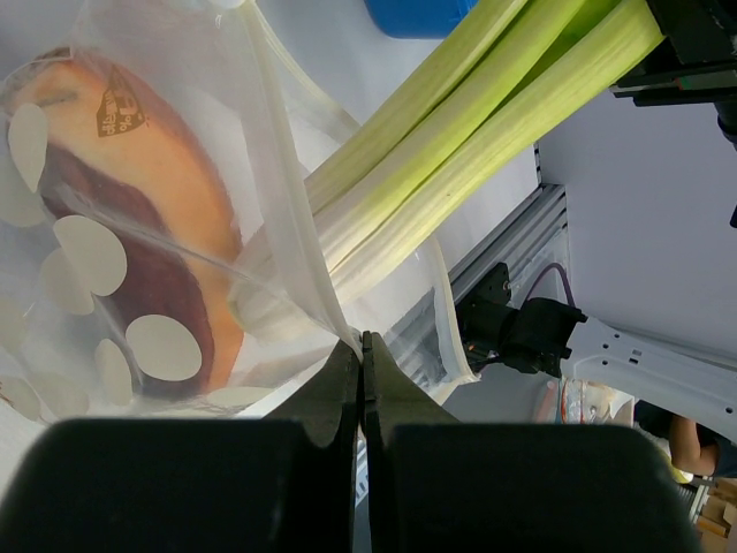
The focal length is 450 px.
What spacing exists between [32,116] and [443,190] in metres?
0.221

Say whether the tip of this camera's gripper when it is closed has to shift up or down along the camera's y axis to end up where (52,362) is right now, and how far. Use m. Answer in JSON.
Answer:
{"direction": "down", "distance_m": 0.028}

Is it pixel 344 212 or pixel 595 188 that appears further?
pixel 595 188

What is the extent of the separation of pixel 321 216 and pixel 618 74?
12.6 cm

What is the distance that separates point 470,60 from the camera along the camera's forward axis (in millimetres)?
166

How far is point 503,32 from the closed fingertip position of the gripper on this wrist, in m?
0.124

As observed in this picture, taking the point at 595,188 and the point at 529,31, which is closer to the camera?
the point at 529,31

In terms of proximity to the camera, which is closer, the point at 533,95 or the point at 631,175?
the point at 533,95

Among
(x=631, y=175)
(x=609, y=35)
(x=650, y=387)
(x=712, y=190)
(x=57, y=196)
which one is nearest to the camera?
(x=609, y=35)

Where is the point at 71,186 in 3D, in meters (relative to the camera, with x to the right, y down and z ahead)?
(-0.160, -0.051, 0.238)

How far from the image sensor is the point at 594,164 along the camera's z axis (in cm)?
70.0

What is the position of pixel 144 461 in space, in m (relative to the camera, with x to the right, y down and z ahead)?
(-0.016, 0.013, 0.031)

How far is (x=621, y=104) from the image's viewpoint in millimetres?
623

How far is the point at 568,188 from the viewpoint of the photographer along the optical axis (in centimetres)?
75.3

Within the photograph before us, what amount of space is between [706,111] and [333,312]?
650mm

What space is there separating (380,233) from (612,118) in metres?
0.614

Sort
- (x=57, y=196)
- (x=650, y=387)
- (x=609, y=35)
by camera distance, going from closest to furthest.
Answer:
(x=609, y=35)
(x=57, y=196)
(x=650, y=387)

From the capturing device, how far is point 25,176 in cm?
23.7

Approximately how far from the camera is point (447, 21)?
344mm

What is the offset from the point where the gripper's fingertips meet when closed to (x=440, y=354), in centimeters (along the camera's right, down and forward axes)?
(9.3, 7.6, 43.6)

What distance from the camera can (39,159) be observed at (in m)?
0.236

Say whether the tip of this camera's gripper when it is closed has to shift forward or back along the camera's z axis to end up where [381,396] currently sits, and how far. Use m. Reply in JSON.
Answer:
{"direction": "back", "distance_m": 0.061}

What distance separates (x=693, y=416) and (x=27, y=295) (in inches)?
21.73

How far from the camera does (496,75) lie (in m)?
0.166

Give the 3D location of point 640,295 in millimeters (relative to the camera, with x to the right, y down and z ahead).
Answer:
(476, 26, 783)

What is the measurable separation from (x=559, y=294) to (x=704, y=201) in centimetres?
27.3

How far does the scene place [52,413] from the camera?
26.2 centimetres
